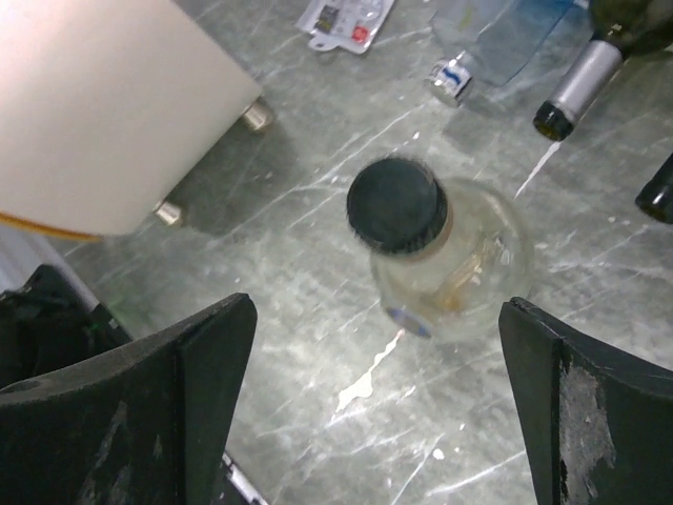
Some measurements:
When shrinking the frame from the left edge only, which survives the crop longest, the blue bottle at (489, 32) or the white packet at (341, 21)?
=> The blue bottle
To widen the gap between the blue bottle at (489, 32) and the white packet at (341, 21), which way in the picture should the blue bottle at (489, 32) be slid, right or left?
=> Right
